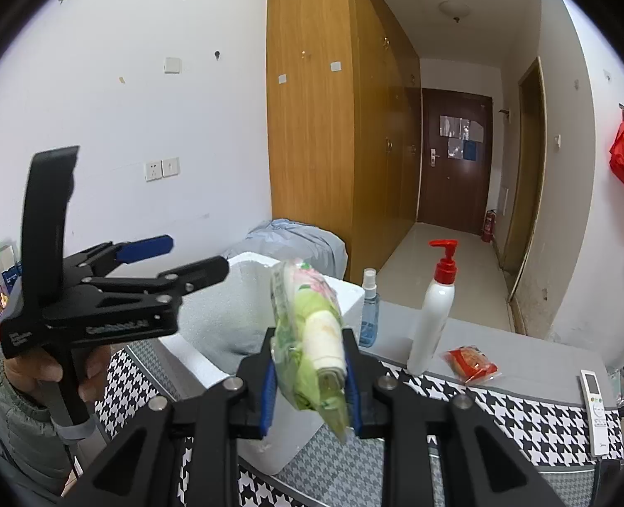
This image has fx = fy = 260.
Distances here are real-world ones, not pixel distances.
How far off is pixel (282, 217) from pixel (424, 172)? A rough figure will do. Tell me briefly.
Around 2.59 m, point to point.
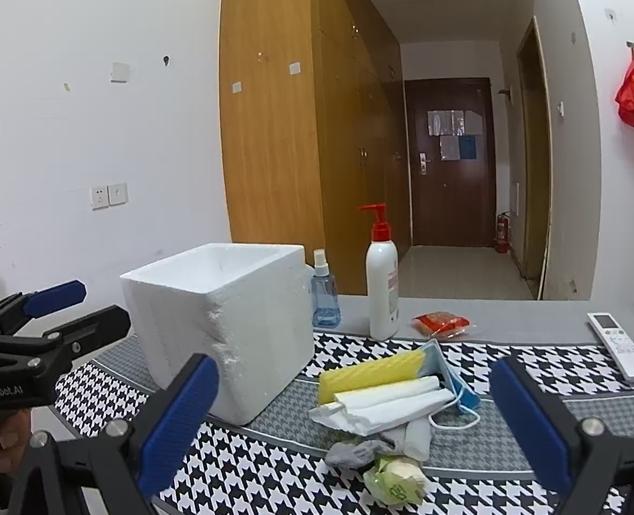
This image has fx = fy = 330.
How far off is pixel (177, 37) from pixel (217, 5)? A rough figure will do. Tell me briefly.
Around 0.44 m, point to point.
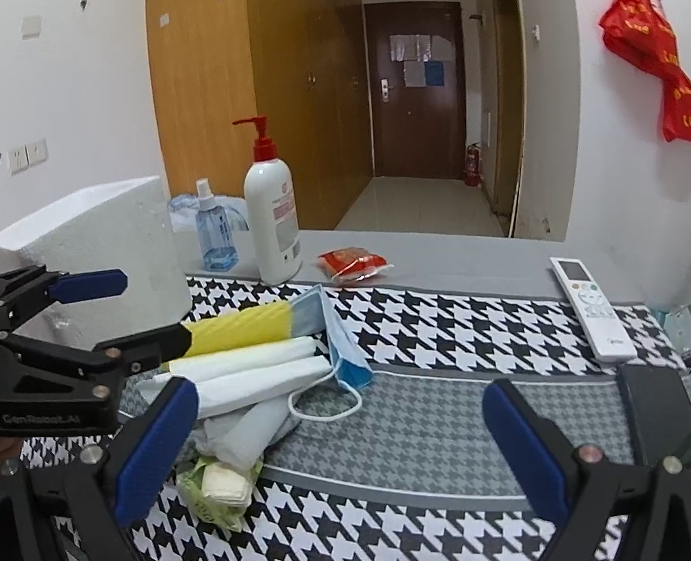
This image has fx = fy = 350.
How far off is pixel (397, 385) from pixel (422, 43)? A rough figure will do. Tell me briefly.
Around 3.78 m, point to point.
